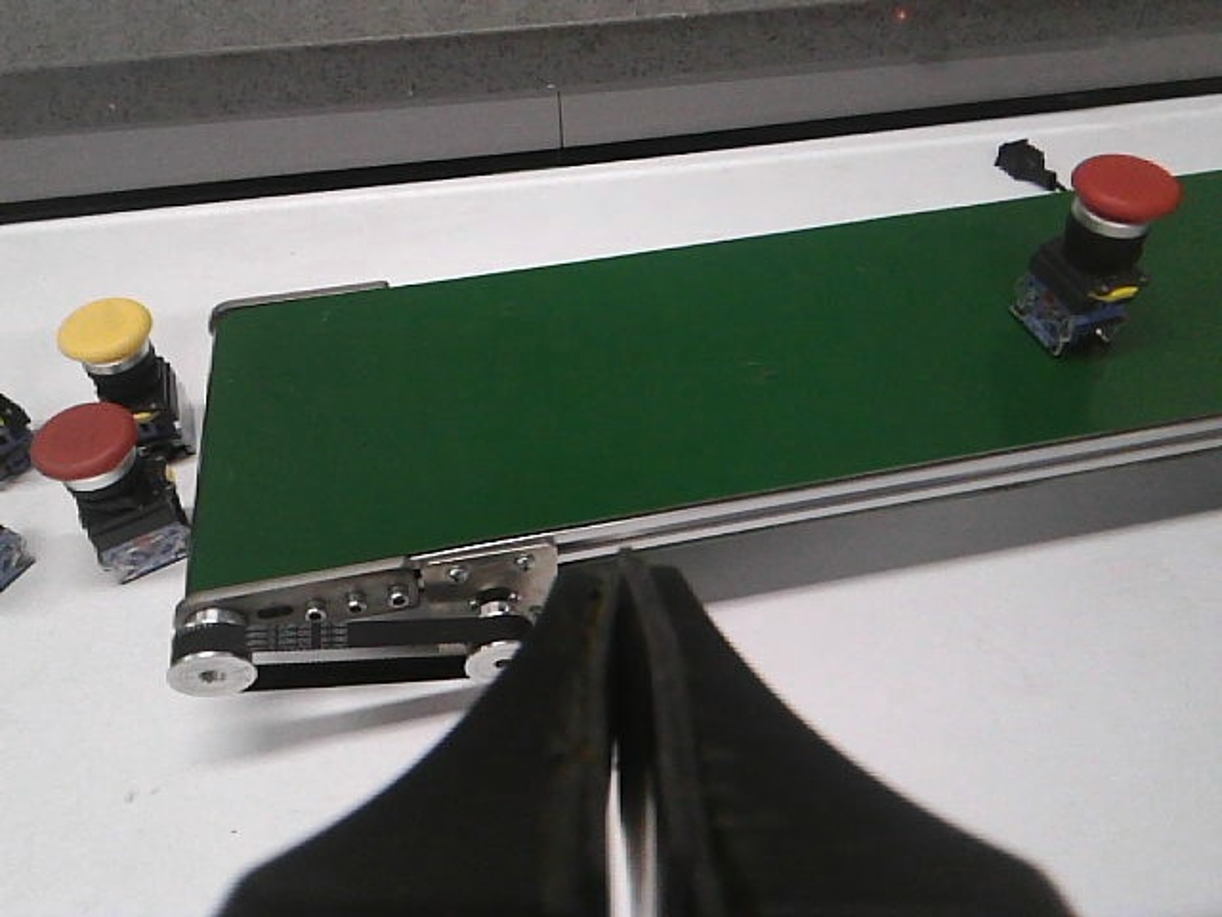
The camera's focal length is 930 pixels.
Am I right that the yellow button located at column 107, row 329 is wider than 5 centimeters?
No
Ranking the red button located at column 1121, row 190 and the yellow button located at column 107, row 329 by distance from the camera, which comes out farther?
It's the yellow button.
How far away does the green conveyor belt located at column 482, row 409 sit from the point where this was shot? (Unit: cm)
It's roughly 38.0 centimeters from the lens.
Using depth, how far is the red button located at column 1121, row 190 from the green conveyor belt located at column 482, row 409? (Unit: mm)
Around 258 millimeters.
